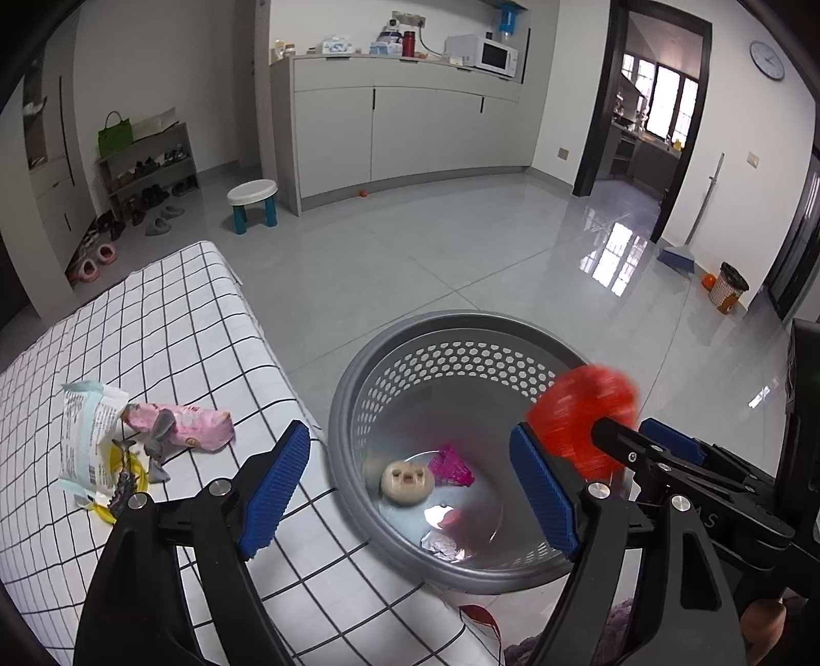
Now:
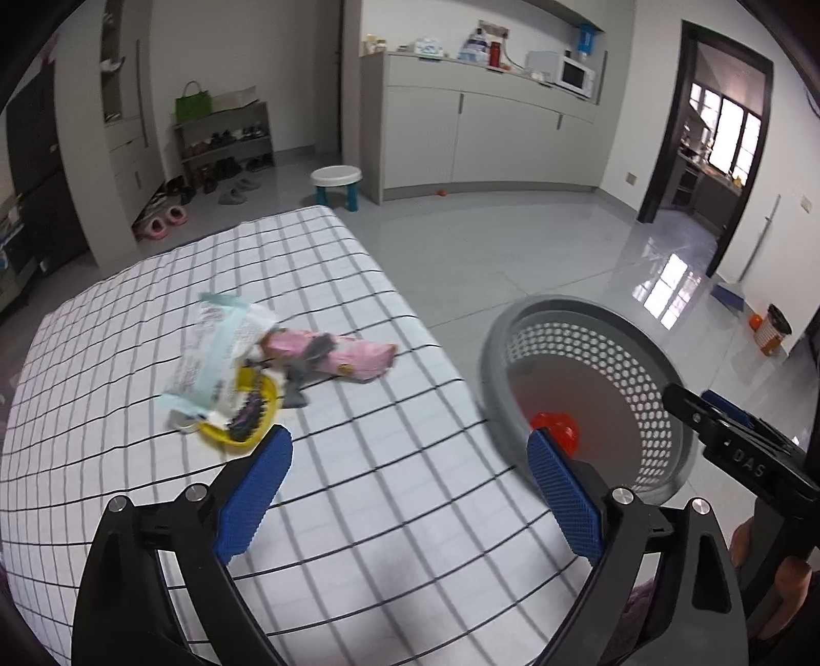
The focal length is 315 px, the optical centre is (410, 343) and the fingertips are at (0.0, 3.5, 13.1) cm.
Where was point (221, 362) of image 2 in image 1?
[88, 450]
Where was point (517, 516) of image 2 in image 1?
[376, 596]
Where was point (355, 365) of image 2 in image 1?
[199, 438]
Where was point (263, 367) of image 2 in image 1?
[128, 444]
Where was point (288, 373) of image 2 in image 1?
[146, 450]
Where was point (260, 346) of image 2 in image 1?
[125, 423]
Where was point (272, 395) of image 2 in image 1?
[142, 471]
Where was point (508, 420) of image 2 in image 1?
[351, 491]
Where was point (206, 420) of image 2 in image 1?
[94, 501]
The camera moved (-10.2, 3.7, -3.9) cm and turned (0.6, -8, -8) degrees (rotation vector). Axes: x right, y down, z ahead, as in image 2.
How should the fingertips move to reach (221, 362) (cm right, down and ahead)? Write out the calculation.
Same point in image 1: (88, 450)
Lens distortion: too large to triangulate
Estimated depth ≈ 21.1 cm
Right of the camera ≈ -14.5 cm
Down from the camera ≈ 1.5 cm
From the fingertips = (right, down, depth) - fingertips = (-14.5, 1.5, 21.1) - (0.0, 3.5, 13.1) = (-14.5, -2.0, 8.0) cm
Would closing now pinch that exact spot? no
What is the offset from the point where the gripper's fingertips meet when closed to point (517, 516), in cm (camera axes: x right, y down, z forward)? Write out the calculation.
Same point in image 1: (376, 596)
Lens distortion: too large to triangulate
Estimated depth ≈ 19.5 cm
Right of the camera ≈ 7.8 cm
Down from the camera ≈ 12.6 cm
From the fingertips = (right, down, depth) - fingertips = (7.8, 12.6, 19.5) - (0.0, 3.5, 13.1) = (7.8, 9.1, 6.4) cm
Would closing now pinch that exact spot? no
